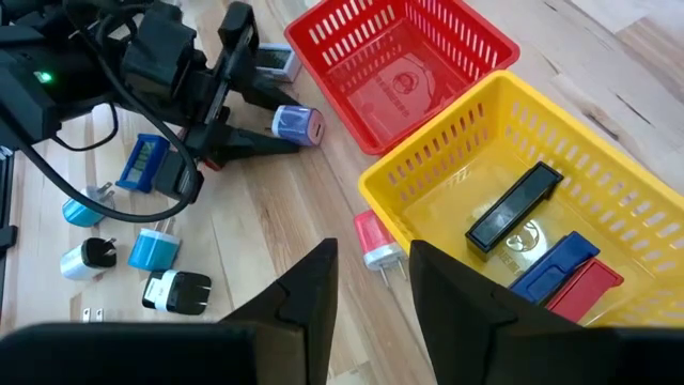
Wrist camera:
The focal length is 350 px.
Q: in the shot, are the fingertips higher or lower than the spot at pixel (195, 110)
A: lower
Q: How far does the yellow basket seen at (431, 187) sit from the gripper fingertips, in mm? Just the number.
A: 154
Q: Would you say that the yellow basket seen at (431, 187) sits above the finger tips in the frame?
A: yes
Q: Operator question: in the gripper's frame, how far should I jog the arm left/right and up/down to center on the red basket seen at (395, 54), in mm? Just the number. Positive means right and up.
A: 37, 65
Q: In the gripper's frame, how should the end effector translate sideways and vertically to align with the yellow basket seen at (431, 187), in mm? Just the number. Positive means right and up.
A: 53, -28
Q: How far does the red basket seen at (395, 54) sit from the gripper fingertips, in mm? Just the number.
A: 252
